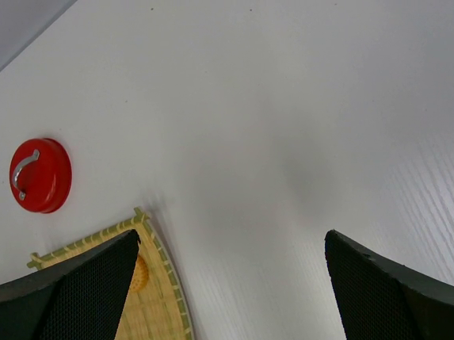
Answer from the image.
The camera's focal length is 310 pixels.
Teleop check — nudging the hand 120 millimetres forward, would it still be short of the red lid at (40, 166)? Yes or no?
Yes
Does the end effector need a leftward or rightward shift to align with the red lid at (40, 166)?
Left
